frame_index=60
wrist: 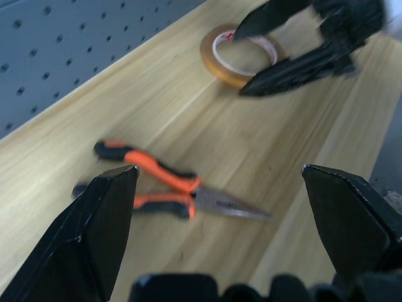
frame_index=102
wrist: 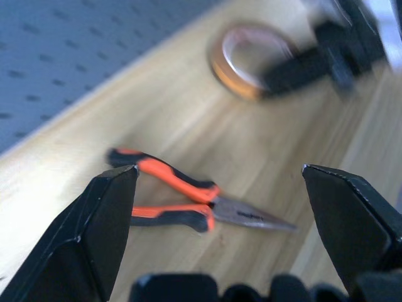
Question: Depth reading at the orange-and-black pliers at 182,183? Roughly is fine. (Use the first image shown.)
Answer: Its depth is about 20 cm.

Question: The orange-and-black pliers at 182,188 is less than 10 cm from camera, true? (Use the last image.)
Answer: nope

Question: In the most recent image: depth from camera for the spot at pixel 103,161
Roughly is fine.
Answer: About 21 cm.

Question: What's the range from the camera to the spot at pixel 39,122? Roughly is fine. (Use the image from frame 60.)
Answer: About 23 cm from the camera.

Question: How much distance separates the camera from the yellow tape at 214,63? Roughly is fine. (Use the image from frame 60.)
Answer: I'd say 28 cm.

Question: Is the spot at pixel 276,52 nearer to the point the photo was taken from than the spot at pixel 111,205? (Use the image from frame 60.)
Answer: nope

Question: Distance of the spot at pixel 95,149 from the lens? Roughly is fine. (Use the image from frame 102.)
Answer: It's roughly 22 cm from the lens.

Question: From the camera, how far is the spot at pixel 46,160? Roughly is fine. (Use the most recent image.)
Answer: Depth: 21 cm.

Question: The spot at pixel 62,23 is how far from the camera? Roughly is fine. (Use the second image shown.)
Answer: 18 cm, roughly.

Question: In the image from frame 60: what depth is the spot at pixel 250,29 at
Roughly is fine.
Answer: 24 cm, roughly.

